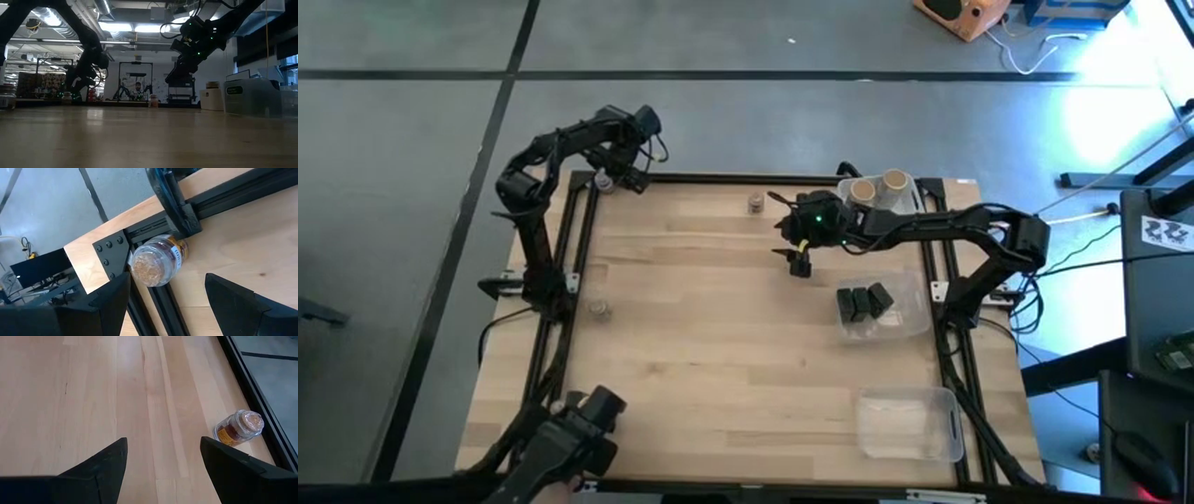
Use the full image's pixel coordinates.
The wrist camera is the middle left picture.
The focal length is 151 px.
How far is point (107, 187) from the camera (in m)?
1.207
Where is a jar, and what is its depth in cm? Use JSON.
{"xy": [156, 261], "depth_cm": 11.6}
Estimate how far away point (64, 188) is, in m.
1.481
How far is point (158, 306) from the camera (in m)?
0.182
